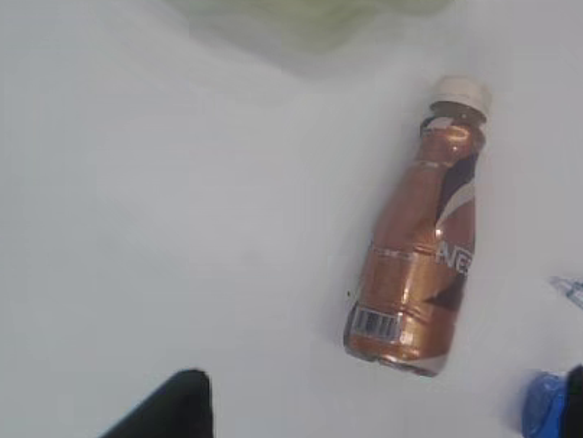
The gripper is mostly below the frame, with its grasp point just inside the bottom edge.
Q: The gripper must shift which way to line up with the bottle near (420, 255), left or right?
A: right
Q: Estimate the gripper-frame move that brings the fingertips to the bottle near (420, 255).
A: right: 1.9 cm, down: 6.8 cm and forward: 23.3 cm
